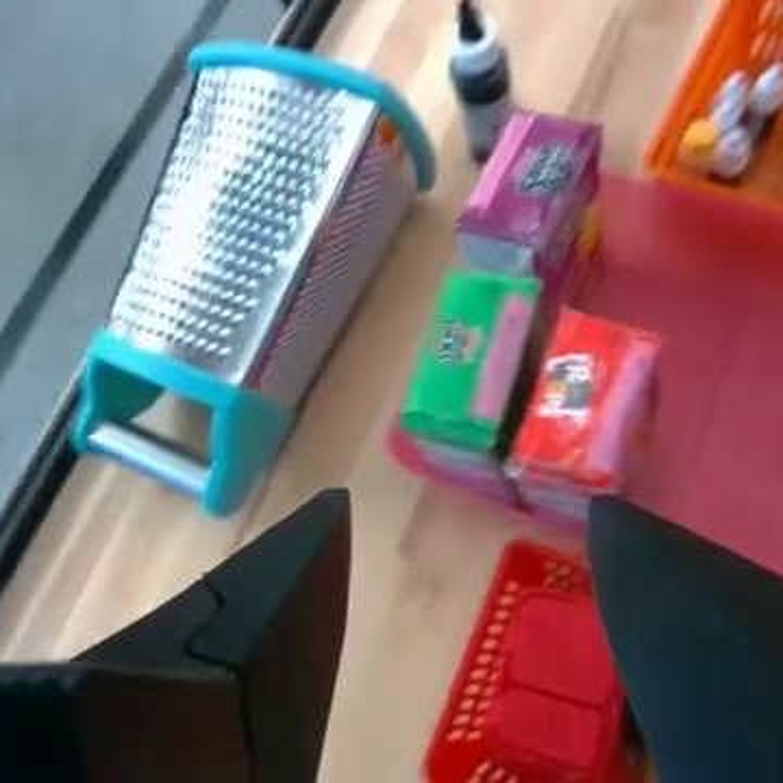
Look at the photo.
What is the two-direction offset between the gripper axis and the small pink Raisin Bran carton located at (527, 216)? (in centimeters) 4.1 centimetres right / 2.6 centimetres up
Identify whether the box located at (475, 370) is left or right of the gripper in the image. right
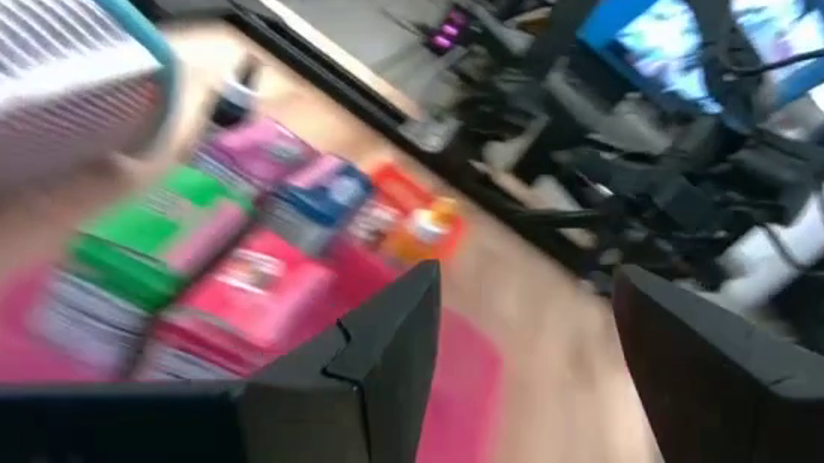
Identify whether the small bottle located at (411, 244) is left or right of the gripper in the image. left
